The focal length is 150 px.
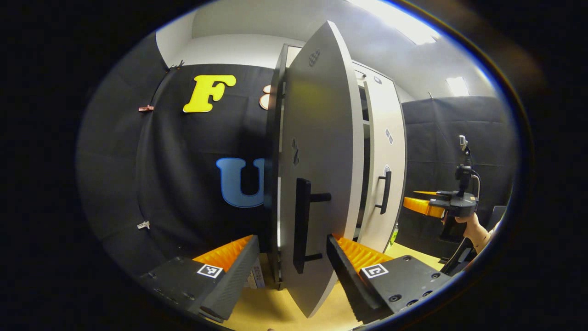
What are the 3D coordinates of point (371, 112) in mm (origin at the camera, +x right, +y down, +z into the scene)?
(274, -220, 434)

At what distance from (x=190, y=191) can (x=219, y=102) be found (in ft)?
1.972

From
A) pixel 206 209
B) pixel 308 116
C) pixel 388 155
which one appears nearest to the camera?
pixel 308 116

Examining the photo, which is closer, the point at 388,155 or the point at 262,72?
the point at 388,155

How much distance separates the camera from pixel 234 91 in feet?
2.404

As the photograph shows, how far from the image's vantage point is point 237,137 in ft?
2.551

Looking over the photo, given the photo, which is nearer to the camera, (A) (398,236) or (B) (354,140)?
(B) (354,140)

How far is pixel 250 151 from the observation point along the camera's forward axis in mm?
818

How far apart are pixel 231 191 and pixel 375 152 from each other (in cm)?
75.9

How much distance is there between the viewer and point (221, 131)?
72.8 cm

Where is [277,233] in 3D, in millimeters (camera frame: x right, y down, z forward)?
(-51, 231, 411)

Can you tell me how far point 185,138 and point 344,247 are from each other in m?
0.864

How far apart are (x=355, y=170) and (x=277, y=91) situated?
0.361 meters

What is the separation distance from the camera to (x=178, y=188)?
626 mm

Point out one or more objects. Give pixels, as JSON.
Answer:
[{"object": "wooden floor", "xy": [262, 312]}, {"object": "green bottle", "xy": [395, 232]}]

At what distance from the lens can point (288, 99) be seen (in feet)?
1.083

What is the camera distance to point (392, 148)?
0.468 metres

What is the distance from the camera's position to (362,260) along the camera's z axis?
0.263 ft
